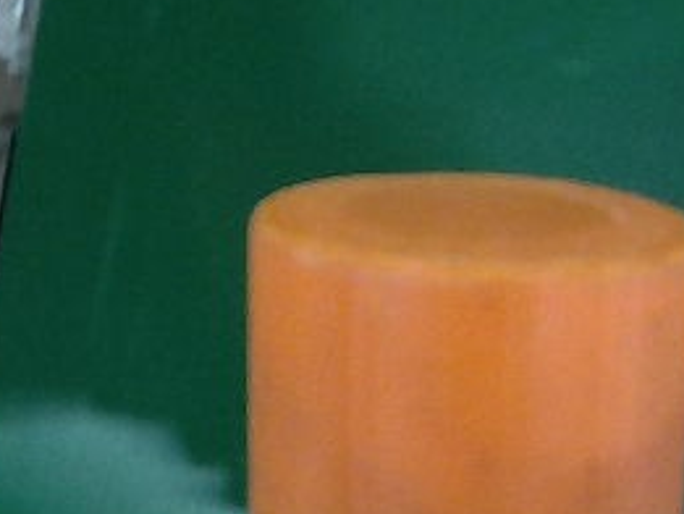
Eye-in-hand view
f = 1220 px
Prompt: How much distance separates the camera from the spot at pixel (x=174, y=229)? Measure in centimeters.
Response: 19.7 cm

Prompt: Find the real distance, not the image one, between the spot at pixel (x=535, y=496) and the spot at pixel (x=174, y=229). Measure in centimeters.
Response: 10.0 cm

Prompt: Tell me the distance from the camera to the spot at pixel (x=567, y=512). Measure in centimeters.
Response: 11.4 cm

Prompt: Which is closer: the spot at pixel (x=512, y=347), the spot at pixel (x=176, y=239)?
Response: the spot at pixel (x=512, y=347)

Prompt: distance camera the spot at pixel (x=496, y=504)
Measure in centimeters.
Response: 11.1 cm

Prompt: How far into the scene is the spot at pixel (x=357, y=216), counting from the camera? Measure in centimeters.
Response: 12.4 cm

